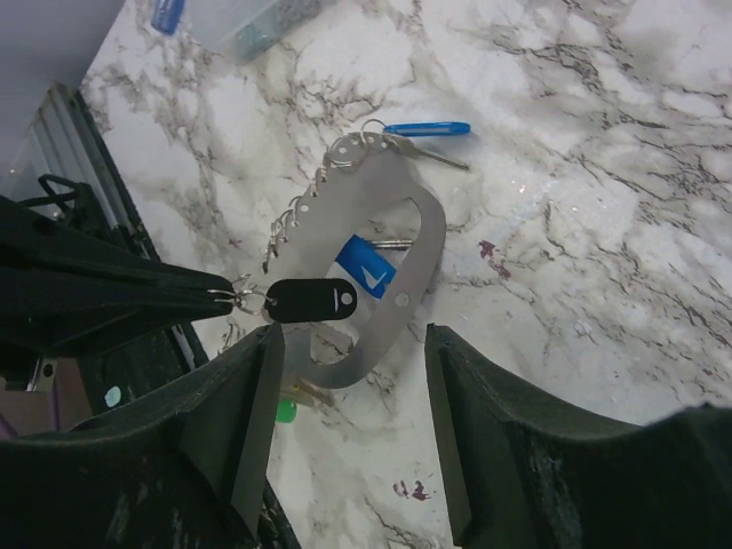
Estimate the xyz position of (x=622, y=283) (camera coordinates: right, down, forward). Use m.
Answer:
(0.115, 0.002, 0.202)

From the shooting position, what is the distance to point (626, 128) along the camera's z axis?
0.209 metres

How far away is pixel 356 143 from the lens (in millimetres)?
243

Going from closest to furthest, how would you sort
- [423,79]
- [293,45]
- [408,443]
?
1. [408,443]
2. [423,79]
3. [293,45]

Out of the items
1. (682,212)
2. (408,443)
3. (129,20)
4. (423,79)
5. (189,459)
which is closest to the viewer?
(189,459)

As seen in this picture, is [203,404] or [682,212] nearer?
[203,404]

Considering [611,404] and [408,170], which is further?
[408,170]

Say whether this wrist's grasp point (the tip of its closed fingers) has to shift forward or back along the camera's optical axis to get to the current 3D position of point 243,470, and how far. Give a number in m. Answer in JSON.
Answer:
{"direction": "back", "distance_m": 0.046}

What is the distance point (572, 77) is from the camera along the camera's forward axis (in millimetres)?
225

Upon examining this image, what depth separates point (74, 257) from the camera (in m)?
0.183

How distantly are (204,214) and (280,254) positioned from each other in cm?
18.0

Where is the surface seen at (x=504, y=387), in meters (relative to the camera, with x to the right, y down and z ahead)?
(0.027, 0.022, 0.089)

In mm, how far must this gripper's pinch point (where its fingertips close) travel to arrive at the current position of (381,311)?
88

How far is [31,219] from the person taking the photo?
0.583ft

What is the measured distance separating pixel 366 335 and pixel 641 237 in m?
0.137

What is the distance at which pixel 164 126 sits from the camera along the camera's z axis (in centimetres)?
42.3

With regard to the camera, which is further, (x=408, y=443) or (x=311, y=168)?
(x=311, y=168)

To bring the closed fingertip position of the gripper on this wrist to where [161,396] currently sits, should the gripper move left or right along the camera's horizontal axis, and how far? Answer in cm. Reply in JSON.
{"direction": "left", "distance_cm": 3.5}

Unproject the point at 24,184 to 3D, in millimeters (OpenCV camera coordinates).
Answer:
(-455, -123, 583)

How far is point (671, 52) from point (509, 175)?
8.8 cm

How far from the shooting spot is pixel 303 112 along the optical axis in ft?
1.065

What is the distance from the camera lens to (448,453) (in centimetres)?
11.0

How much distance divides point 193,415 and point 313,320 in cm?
14.7

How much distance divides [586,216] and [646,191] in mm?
27

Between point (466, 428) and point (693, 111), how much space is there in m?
0.194

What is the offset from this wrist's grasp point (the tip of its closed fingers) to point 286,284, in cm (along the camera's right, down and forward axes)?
(-3.5, -1.6, 7.0)

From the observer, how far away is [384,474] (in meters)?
0.253
